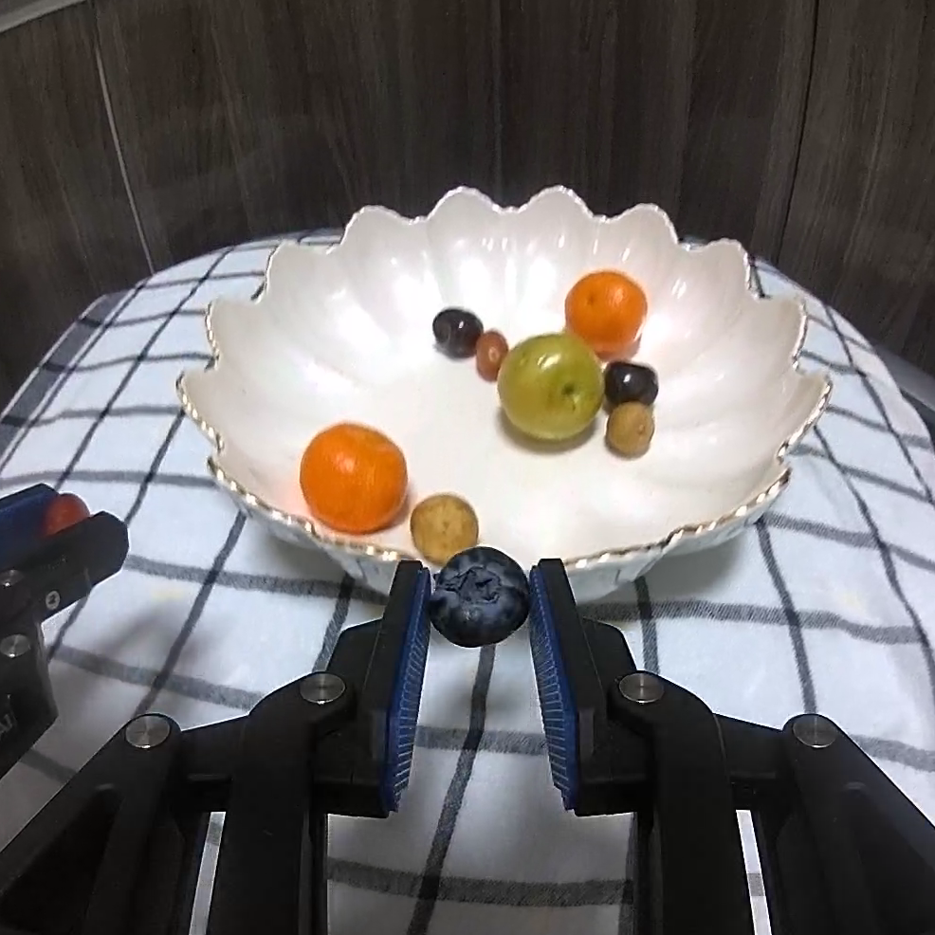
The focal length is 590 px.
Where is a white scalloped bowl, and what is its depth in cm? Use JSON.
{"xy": [335, 341], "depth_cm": 32.3}
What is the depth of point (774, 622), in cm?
19.7
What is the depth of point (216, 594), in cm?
22.2
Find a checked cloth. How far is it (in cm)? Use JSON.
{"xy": [856, 606], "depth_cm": 19.4}
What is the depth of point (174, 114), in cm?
42.8
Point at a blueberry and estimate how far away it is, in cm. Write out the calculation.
Position in the image: (477, 602)
Edge pixels: (443, 634), (515, 562)
Apparent size = sqrt((515 - 443)**2 + (634 - 562)**2) = 102 px
Physical size ~ 2.1 cm
Distance from the camera = focal length * physical size / apparent size = 590 * 2.1 / 102 = 12.1 cm
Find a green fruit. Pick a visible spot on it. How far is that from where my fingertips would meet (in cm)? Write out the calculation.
Where the fingertips would meet: pixel (482, 580), depth ~ 12.9 cm
Green fruit: pixel (551, 375), depth ~ 24.8 cm
Forward = object depth - fingertip depth = 24.8 - 12.9 = 11.9 cm
Right of the fingertips ~ 3.0 cm
Down from the fingertips ~ -5.5 cm
Straight-line distance = sqrt(forward**2 + right**2 + down**2) = sqrt(11.9**2 + 3.0**2 + (-5.5)**2) = 13.4 cm
